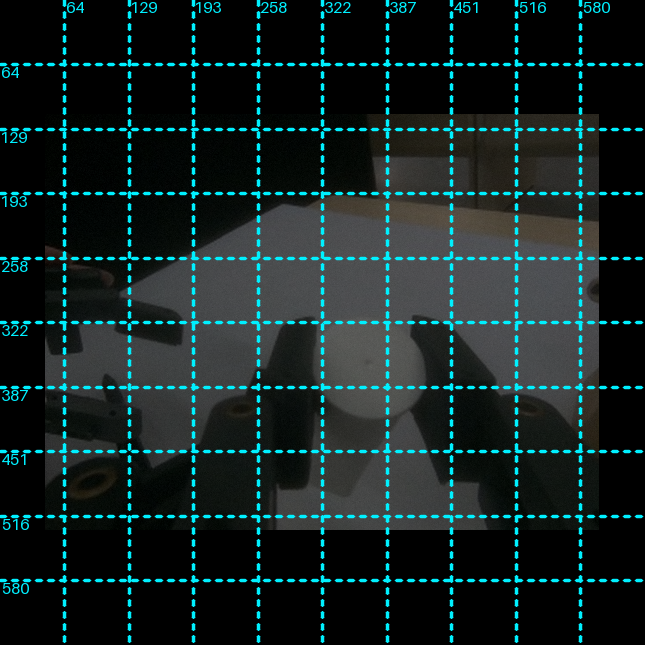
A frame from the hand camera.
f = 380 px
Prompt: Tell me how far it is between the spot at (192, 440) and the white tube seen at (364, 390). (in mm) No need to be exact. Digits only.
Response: 206

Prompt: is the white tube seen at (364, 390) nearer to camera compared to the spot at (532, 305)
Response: Yes

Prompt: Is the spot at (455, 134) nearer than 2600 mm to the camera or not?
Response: Yes

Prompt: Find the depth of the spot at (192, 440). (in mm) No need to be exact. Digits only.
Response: 251

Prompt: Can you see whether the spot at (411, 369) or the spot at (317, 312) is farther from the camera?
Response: spot at (317, 312)

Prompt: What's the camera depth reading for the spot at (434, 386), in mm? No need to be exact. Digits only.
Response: 80

